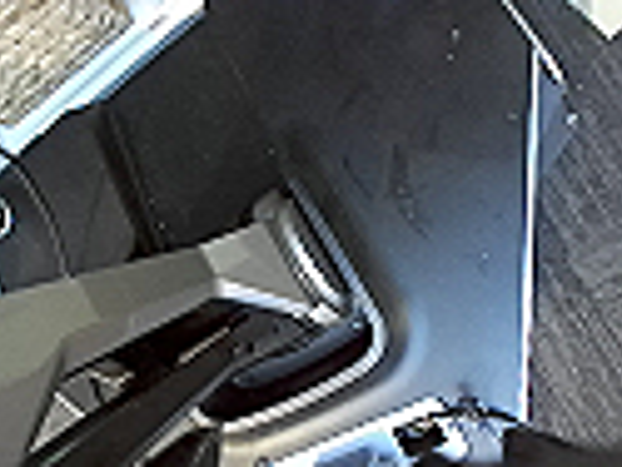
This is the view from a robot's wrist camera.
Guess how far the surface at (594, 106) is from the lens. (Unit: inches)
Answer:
24.2 in
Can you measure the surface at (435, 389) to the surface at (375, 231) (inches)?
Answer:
5.9 in
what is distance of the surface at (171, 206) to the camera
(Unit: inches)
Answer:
19.8 in
